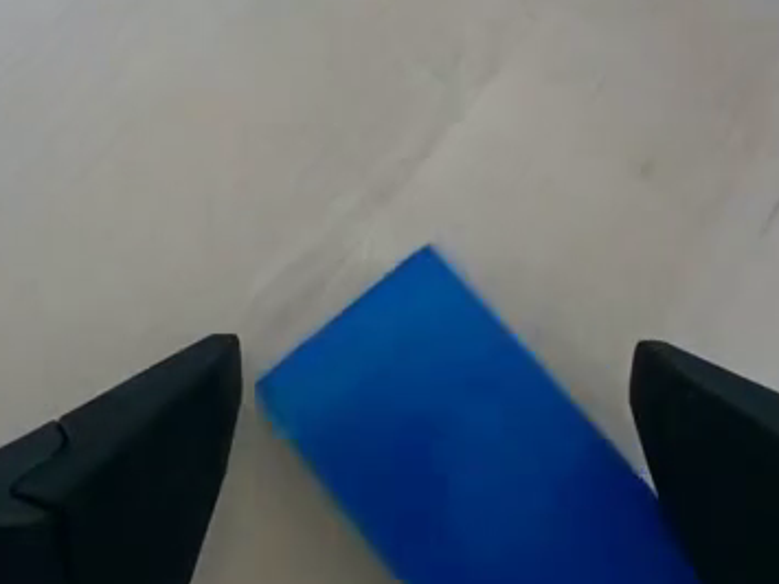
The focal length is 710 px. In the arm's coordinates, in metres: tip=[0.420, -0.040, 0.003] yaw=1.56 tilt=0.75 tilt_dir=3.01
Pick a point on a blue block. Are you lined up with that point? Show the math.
Blue block: pixel (499, 503)
Spot straight below the gripper: (432, 368)
Gap right in the image ≈ 0.008 m
Gap up in the image ≈ -0.021 m
Image right, in the arm's axes = (cos(yaw), sin(yaw)) = (cos(1.56), sin(1.56)) = (0.011, 1.000)
Image up, in the arm's axes = (-sin(yaw), cos(yaw)) = (-1.000, 0.011)
Move = gap right × image right + gap up × image up = 0.008 × (0.011, 1.000) + (-0.021) × (-1.000, 0.011) = (0.021, 0.008) m
Goal = tip + move = (0.420, -0.040) + (0.021, 0.008) = (0.441, -0.032) m
Distance to move = √(0.021² + 0.008²) = 0.022 m
Lined up (within 0.02 m)? 0.022 ≥ 0.02, so no
